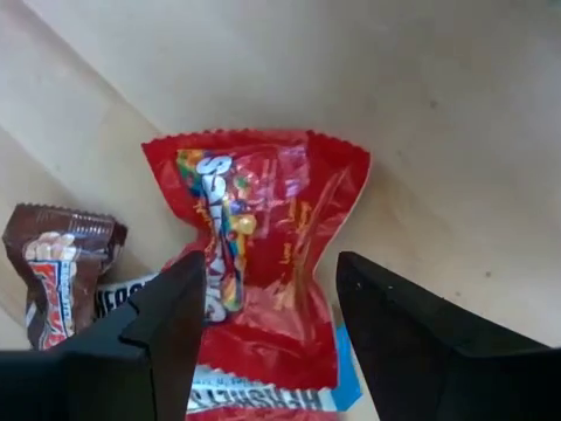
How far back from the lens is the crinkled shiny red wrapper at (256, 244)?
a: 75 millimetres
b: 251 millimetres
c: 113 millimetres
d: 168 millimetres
c: 113 millimetres

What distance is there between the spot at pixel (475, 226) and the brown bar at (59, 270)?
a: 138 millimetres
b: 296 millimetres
a: 138 millimetres

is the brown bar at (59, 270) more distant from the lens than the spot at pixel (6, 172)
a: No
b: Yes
a: No

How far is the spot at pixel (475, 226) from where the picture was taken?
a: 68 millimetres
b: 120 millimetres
b: 120 millimetres

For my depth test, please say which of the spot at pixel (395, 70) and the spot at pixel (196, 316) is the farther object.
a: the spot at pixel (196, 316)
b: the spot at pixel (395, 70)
b: the spot at pixel (395, 70)

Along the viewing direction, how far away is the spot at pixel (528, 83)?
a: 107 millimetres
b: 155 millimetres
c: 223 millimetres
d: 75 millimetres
a: 107 millimetres

